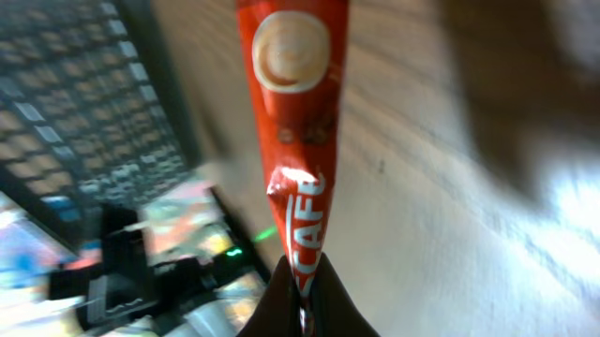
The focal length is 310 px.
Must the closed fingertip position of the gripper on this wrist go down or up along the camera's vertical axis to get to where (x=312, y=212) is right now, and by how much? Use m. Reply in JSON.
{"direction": "up", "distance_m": 0.024}

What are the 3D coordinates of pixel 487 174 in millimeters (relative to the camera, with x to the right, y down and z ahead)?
(53, 2, 84)

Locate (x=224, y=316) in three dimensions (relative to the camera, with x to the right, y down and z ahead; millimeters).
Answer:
(-131, 270, 544)

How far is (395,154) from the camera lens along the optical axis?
0.376 ft

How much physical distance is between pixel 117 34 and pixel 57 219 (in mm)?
301

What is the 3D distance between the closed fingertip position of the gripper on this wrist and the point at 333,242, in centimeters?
12.1

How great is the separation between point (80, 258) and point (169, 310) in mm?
189

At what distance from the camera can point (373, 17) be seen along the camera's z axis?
9.4 cm

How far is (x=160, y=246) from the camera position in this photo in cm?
118.8

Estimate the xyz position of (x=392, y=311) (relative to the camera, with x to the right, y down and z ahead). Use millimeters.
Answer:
(57, 86, 181)

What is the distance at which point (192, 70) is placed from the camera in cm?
34.7

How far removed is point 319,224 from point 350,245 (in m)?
0.127

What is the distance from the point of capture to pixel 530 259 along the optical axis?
0.085 meters

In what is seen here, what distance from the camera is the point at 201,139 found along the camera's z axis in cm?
53.6

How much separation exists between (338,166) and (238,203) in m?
0.367

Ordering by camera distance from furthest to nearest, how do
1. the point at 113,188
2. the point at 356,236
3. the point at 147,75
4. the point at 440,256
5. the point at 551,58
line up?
the point at 113,188
the point at 147,75
the point at 356,236
the point at 440,256
the point at 551,58

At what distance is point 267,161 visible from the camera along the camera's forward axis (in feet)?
0.235

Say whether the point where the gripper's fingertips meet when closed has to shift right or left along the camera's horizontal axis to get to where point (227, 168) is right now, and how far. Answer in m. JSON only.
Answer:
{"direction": "left", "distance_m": 0.101}

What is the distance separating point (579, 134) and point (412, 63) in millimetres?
44

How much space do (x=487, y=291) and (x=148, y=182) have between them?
0.550m

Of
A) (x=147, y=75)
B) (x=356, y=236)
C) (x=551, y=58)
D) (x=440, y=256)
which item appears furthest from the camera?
(x=147, y=75)

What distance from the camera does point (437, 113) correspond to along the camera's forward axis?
0.090 meters

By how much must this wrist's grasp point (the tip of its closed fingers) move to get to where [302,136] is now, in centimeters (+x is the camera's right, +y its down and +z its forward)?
(0.1, -4.1, -3.1)

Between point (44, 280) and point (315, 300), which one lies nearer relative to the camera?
point (315, 300)

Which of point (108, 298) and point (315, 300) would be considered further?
point (108, 298)

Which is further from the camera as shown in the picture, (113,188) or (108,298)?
(113,188)

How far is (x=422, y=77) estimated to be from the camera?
0.088 metres
